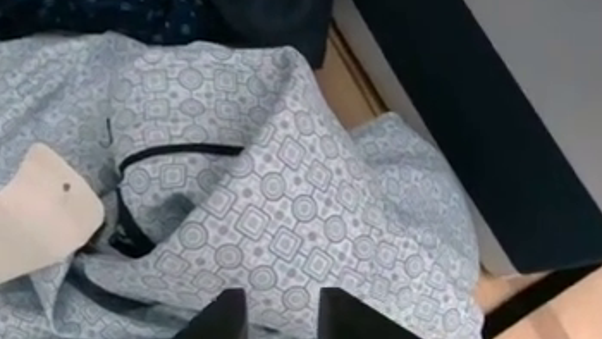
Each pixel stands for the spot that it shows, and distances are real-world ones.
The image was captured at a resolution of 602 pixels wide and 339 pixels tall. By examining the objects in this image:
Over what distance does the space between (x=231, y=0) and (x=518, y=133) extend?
0.153m

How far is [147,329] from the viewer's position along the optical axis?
17.2 cm

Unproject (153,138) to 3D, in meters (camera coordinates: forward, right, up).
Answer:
(0.165, -0.044, 0.009)

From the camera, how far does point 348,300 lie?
98 millimetres

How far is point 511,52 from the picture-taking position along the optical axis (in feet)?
0.858

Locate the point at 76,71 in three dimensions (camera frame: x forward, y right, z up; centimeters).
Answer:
(23.4, -9.6, 4.2)

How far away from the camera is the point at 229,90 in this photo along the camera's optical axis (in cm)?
17.7

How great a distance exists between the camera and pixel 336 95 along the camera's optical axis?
0.343 metres

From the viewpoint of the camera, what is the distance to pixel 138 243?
0.568ft

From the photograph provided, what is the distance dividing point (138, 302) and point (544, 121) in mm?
191

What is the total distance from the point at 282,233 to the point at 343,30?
23.4cm

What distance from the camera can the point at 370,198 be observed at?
16.9 cm

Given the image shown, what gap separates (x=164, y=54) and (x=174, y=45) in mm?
99

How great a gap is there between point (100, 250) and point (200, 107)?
5.9 centimetres

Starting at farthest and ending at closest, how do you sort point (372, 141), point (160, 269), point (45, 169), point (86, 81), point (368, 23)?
point (368, 23) > point (372, 141) > point (86, 81) > point (45, 169) > point (160, 269)

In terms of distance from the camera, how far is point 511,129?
27.6 centimetres

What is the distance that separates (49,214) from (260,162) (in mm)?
78

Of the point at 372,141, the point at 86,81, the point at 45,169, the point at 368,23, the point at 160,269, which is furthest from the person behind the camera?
the point at 368,23

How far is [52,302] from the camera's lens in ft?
0.555

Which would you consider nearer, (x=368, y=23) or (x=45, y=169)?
(x=45, y=169)

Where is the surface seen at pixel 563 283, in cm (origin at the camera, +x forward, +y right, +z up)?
(34.4, 15.5, -6.8)

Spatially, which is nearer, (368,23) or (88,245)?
(88,245)

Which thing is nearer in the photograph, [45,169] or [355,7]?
[45,169]
